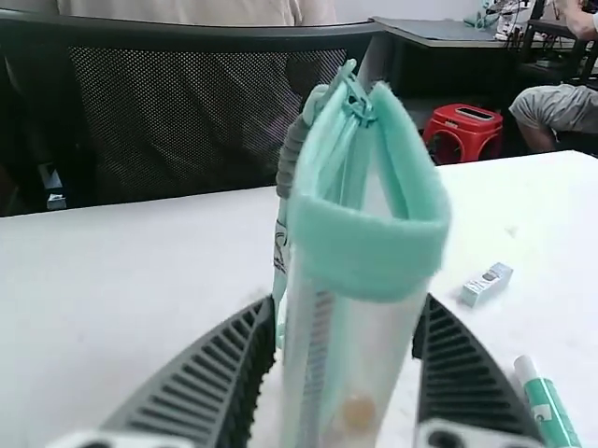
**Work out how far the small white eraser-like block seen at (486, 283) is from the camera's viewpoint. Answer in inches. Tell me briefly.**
Somewhere near 12.2 inches.

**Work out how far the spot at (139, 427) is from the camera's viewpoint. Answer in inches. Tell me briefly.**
Somewhere near 3.2 inches.

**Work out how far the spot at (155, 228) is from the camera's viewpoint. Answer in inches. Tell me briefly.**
Somewhere near 13.0 inches.

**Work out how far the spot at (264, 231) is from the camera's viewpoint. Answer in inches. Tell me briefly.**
Somewhere near 13.3 inches.

